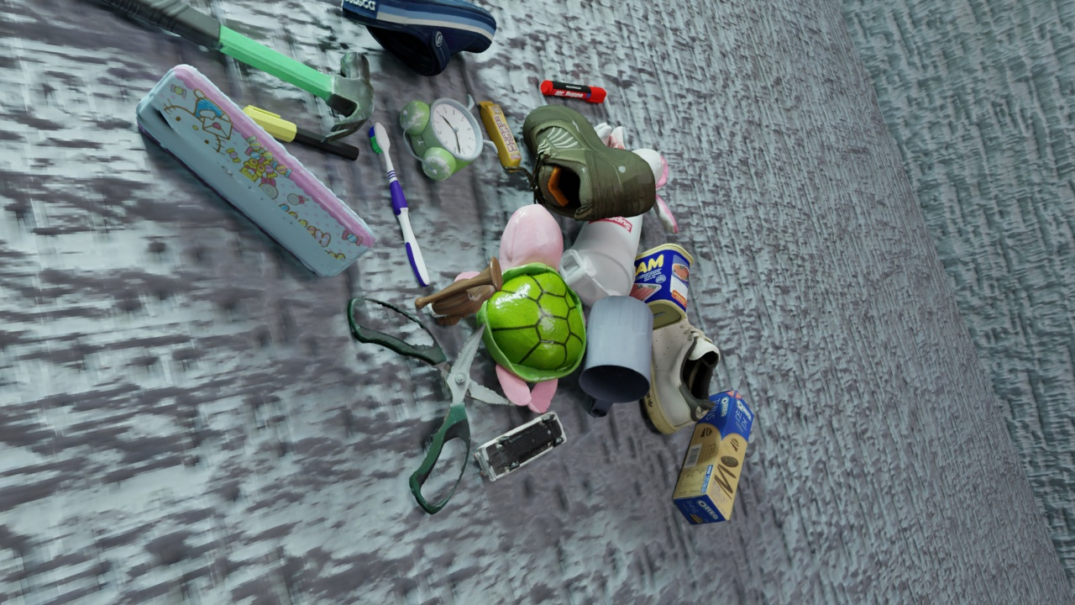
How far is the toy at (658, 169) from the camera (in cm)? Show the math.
Endpoints: (598, 124), (678, 232)
True size ≈ 19.8 cm
Size in the image = √((678 − 598)² + (232 − 124)²) = 134 px
Focal length ≈ 770 px
Distance = focal length × true size ÷ size in the image = 770 × 19.8 ÷ 134 = 113.8 cm
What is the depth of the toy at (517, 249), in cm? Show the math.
Endpoints: (532, 204), (523, 406)
True size ≈ 22.9 cm
Size in the image = √((532 − 523)² + (406 − 204)²) = 202 px
Distance = focal length × true size ÷ size in the image = 770 × 22.9 ÷ 202 = 87.3 cm
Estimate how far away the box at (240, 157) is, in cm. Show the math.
Endpoints: (153, 86), (350, 263)
True size ≈ 23.2 cm
Size in the image = √((350 − 153)² + (263 − 86)²) = 265 px
Distance = focal length × true size ÷ size in the image = 770 × 23.2 ÷ 265 = 67.4 cm
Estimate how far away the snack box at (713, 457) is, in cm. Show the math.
Endpoints: (729, 390), (697, 524)
True size ≈ 19.3 cm
Size in the image = √((729 − 697)² + (524 − 390)²) = 138 px
Distance = focal length × true size ÷ size in the image = 770 × 19.3 ÷ 138 = 107.7 cm
